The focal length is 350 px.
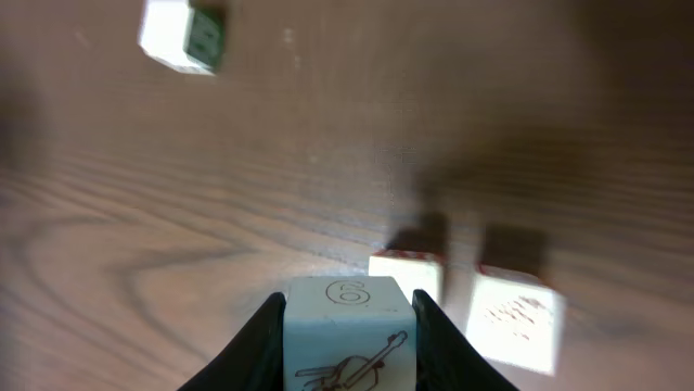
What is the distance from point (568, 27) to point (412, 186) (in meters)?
0.103

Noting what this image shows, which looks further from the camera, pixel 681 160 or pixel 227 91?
pixel 227 91

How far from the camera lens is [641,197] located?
151 mm

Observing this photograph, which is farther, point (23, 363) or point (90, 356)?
point (23, 363)

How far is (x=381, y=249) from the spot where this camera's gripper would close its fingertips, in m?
0.092

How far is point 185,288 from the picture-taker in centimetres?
22.3

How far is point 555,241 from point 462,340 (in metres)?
0.119

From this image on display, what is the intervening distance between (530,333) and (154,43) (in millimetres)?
238

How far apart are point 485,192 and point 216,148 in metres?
0.159

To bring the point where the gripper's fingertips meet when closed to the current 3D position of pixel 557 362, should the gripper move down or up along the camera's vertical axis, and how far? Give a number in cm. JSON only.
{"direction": "down", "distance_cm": 4.1}

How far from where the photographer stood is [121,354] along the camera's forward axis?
0.237 m

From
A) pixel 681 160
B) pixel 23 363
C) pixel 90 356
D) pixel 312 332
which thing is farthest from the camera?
pixel 23 363

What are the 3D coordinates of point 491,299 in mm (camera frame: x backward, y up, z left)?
(-140, -42, -59)

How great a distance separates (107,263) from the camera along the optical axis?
0.803 ft

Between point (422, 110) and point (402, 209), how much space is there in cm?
5.2

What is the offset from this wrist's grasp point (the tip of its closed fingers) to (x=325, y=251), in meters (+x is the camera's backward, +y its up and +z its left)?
(-0.100, 0.003, 0.010)

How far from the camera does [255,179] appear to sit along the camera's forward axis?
0.690ft

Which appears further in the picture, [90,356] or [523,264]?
[90,356]

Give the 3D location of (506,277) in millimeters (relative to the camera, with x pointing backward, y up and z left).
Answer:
(-146, -35, -68)

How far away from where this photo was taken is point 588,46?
0.522 ft

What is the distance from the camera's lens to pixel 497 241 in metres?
0.168

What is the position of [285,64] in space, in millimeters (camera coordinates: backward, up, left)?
(-207, 76, 34)

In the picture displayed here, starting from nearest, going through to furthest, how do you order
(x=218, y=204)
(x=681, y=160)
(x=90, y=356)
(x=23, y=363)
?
1. (x=681, y=160)
2. (x=218, y=204)
3. (x=90, y=356)
4. (x=23, y=363)

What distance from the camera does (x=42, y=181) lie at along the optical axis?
269 mm

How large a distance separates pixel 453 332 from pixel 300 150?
0.149 meters

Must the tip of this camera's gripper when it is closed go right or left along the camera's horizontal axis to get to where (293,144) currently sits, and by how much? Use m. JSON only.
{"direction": "left", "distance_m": 0.029}

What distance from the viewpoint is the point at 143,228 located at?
23.6 cm
